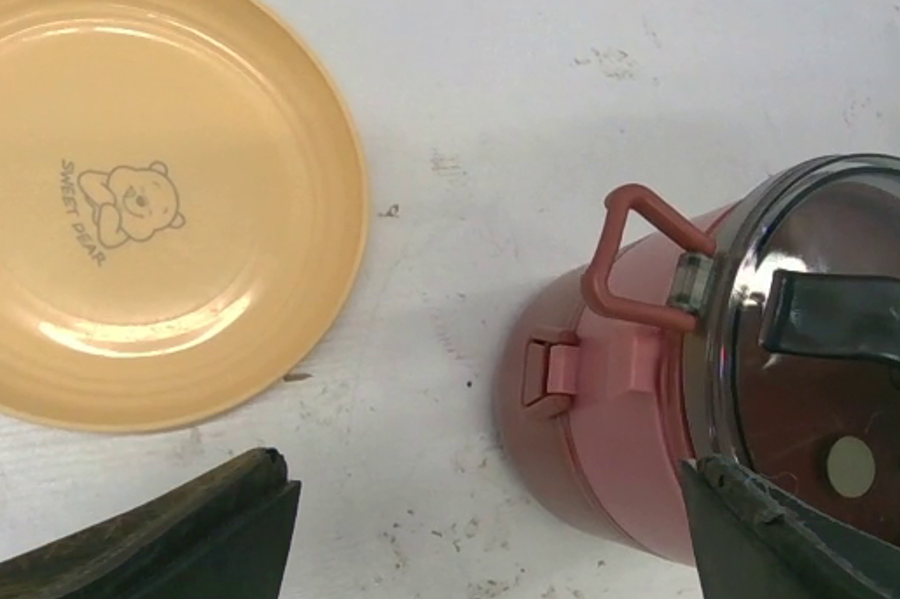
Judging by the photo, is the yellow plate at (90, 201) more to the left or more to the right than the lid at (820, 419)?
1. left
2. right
1
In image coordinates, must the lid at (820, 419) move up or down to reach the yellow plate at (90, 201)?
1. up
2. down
1
